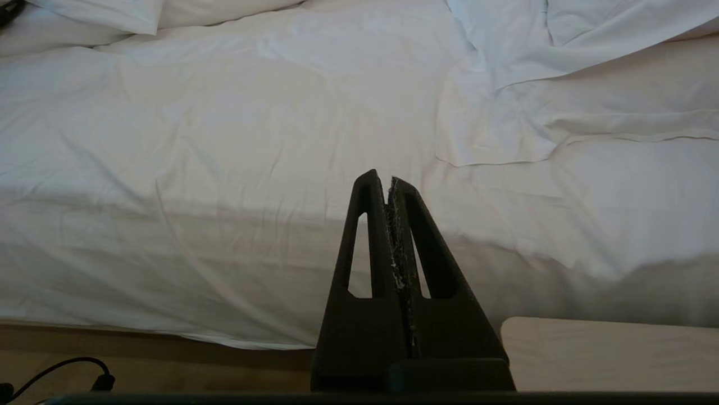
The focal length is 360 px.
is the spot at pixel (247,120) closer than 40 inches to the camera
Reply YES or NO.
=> YES.
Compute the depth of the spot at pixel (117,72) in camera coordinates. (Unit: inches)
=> 20.5 inches.
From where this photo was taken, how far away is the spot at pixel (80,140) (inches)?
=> 15.6 inches.
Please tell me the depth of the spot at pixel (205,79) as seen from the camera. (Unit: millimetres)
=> 499 millimetres.
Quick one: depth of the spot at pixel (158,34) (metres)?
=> 0.621 metres.
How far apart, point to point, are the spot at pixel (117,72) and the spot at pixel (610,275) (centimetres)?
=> 65.6 centimetres.
